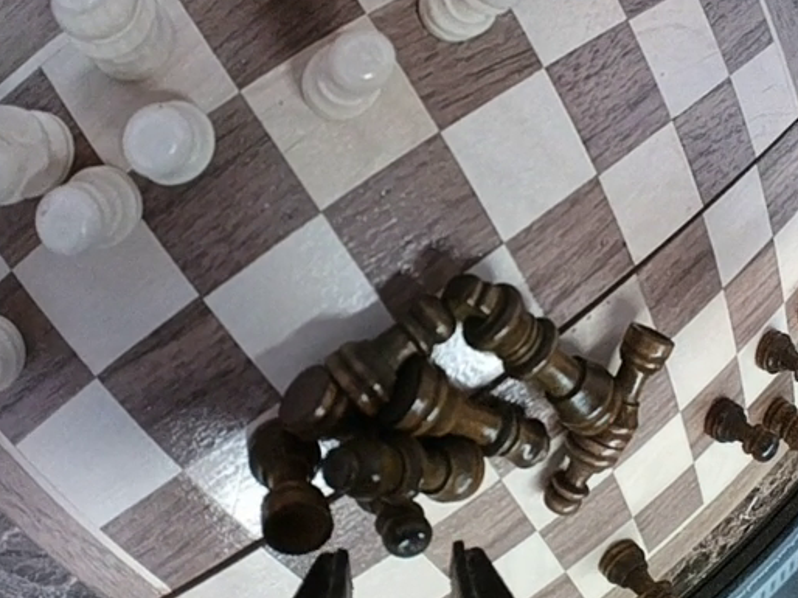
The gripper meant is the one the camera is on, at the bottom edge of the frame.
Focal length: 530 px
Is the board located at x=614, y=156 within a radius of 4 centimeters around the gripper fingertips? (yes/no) No.
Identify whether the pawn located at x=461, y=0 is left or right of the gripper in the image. Right.
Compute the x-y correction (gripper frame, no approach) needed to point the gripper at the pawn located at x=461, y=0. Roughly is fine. Right 1 centimeter, up 10 centimeters.
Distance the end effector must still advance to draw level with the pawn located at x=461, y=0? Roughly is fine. Roughly 4 centimeters.
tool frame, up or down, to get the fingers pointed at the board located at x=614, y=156 Up.
